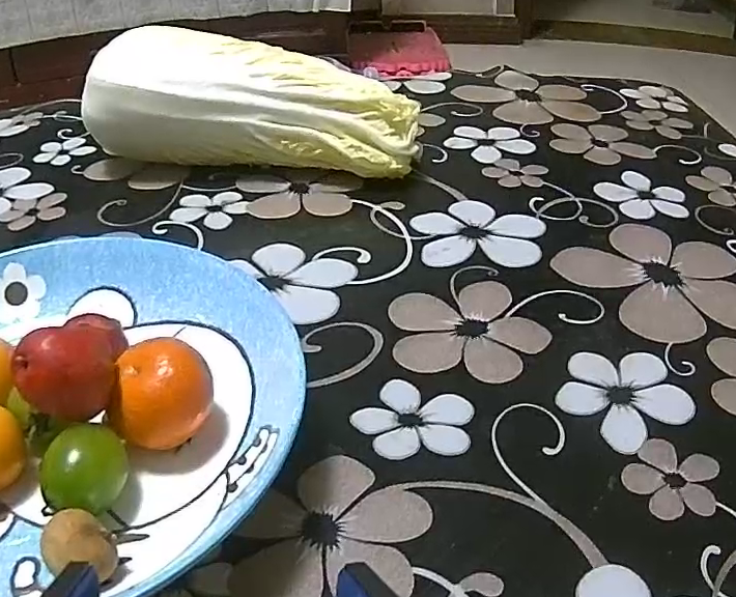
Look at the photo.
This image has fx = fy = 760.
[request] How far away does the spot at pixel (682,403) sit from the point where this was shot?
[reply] 0.301 m
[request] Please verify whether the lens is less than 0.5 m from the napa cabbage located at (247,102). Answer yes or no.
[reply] yes
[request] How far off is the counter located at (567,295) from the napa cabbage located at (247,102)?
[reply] 0.206 m
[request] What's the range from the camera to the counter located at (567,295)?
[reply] 0.361 m
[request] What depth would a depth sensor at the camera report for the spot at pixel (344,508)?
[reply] 0.256 m
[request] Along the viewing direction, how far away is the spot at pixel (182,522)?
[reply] 0.237 m
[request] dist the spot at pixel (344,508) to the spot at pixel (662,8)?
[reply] 3.044 m
